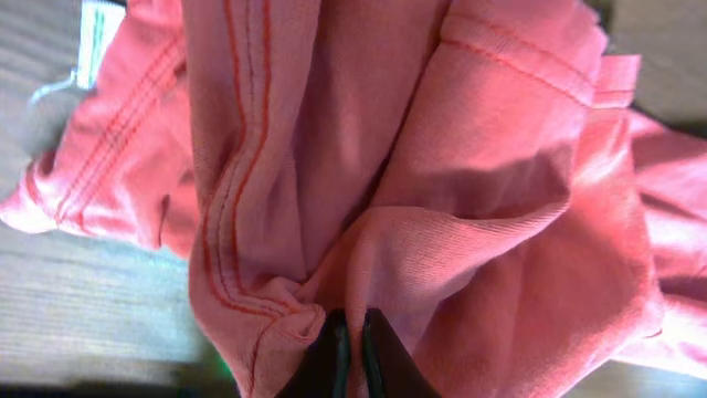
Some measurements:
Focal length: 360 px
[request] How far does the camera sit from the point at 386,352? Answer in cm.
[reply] 6.7 centimeters
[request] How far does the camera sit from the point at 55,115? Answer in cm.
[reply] 13.9 centimeters
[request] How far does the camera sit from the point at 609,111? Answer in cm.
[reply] 16.8 centimeters
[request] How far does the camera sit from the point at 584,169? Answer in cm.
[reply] 16.8 centimeters
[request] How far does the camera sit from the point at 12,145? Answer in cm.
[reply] 14.3 centimeters
